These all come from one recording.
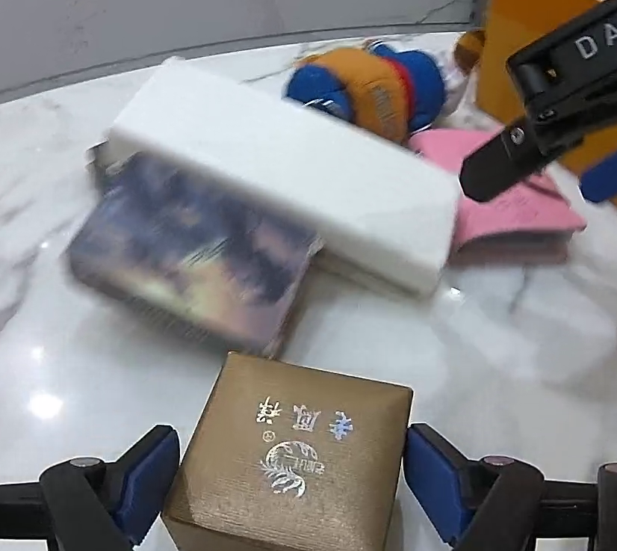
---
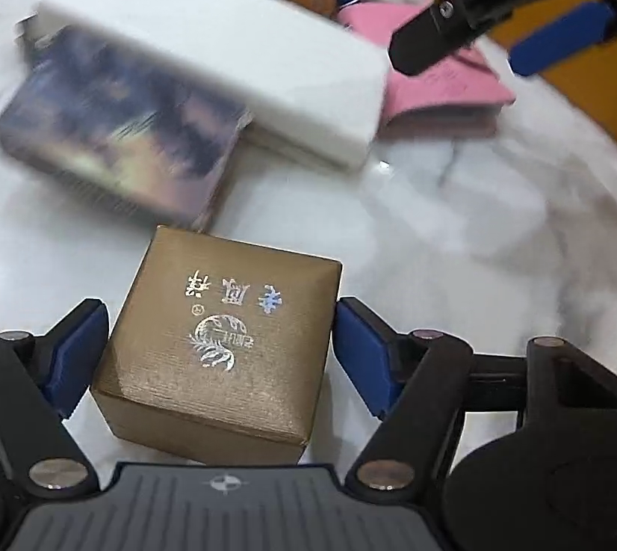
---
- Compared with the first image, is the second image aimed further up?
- no
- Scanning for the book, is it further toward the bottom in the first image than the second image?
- yes
